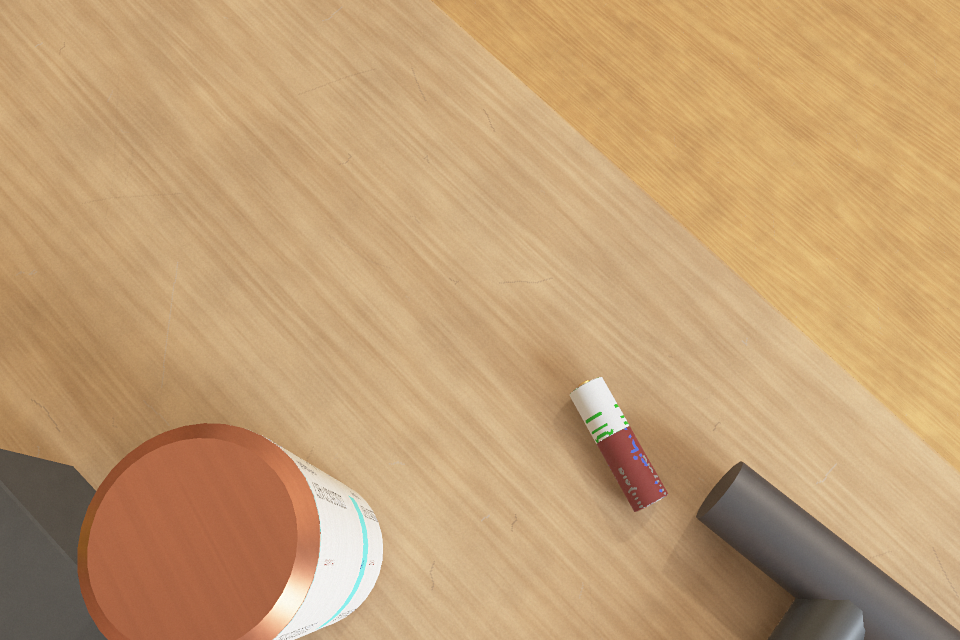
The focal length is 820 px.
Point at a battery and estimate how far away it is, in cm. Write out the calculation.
Position in the image: (618, 444)
Endpoints: (582, 382), (651, 504)
Size in pixels = √((651 − 582)² + (504 − 382)²) = 140 px
Actual size ≈ 5.0 cm
Depth = focal length × actual size ÷ size in pixels = 820 × 5.0 ÷ 140 = 29.3 cm
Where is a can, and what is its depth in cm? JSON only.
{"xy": [223, 541], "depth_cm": 17.7}
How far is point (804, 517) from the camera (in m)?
0.286
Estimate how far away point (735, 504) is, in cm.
28.5
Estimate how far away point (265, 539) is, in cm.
17.7
